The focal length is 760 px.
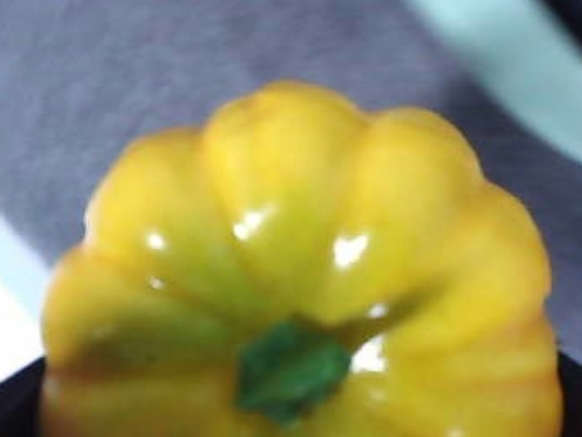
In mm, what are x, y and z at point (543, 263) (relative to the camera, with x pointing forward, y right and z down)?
(103, 34, 6)

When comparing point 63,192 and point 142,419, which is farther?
point 63,192

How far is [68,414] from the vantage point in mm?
100

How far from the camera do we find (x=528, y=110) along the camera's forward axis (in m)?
0.174

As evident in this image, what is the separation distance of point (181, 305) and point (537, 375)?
47mm

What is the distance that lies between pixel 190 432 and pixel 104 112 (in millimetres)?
166

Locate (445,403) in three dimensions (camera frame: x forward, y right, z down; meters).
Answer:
(0.097, 0.019, 0.023)

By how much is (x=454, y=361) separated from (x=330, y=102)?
0.038m

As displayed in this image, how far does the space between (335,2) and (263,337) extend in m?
0.153

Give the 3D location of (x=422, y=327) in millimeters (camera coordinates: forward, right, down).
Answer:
(98, 17, 14)

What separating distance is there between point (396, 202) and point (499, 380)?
26mm

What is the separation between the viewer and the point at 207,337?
9.9 cm

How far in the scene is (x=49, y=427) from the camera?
0.103 meters

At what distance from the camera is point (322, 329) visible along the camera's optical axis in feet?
0.321

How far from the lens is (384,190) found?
97 mm

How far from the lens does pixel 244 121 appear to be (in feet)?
0.338

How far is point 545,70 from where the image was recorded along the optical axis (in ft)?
0.556

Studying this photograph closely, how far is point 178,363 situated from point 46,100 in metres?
0.171

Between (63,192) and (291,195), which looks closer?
(291,195)

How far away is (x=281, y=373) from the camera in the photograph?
0.311ft

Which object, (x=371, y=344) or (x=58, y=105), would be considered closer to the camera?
(x=371, y=344)
